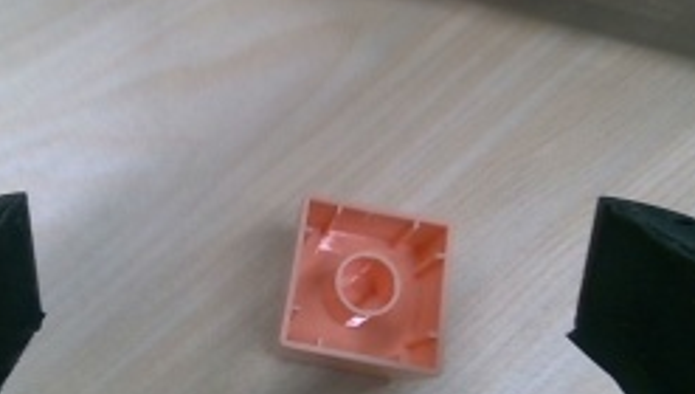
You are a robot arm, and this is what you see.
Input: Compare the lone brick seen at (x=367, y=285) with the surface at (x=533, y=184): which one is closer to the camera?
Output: the lone brick seen at (x=367, y=285)
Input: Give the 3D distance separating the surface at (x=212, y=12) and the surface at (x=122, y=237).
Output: approx. 6.8 centimetres
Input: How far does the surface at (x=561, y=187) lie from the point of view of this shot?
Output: approx. 16.7 centimetres
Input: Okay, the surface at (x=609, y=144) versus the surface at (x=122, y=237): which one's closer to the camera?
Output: the surface at (x=122, y=237)
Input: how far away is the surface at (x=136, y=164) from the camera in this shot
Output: approx. 14.7 centimetres
